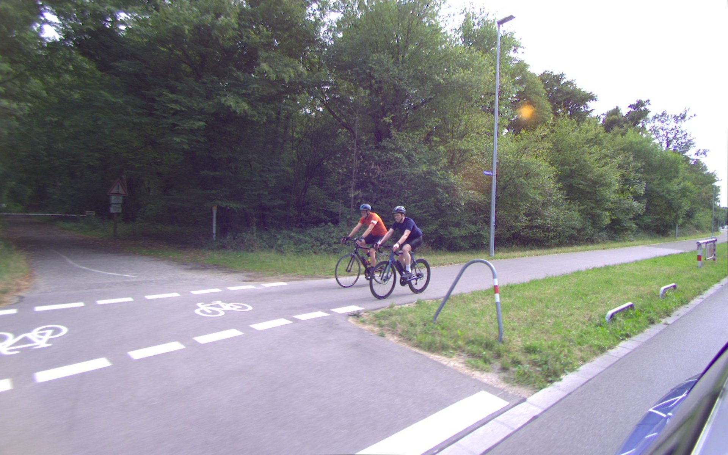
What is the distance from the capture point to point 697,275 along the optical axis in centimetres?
1093

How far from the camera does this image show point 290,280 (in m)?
8.45

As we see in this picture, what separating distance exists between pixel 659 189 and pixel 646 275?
98.0 ft

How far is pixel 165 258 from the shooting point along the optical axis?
1146 cm

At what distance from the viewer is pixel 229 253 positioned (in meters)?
12.4

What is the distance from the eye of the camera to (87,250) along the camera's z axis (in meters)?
12.8

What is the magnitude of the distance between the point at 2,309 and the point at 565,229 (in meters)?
23.2

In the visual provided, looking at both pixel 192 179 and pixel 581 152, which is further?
pixel 581 152

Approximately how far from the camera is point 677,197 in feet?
114

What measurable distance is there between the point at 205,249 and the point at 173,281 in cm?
566

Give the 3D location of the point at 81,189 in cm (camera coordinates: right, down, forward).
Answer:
(-2359, -279, 3198)

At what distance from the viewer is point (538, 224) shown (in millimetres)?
19549

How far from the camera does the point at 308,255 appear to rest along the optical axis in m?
11.8

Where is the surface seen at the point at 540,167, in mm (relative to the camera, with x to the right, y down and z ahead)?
(8618, -2541, 17862)

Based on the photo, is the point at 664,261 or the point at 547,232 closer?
the point at 664,261

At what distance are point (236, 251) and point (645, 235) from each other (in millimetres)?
34169

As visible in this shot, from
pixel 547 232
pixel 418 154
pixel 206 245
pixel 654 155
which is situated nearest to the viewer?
pixel 206 245

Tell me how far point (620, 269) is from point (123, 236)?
66.4ft

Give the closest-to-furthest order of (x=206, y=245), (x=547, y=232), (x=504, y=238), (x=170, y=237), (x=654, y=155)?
(x=206, y=245), (x=170, y=237), (x=547, y=232), (x=504, y=238), (x=654, y=155)

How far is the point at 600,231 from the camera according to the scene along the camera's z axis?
78.8ft

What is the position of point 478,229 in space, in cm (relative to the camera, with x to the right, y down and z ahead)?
(514, 28, 1617)

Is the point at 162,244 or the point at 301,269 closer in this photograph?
the point at 301,269

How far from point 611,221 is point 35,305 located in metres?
32.9
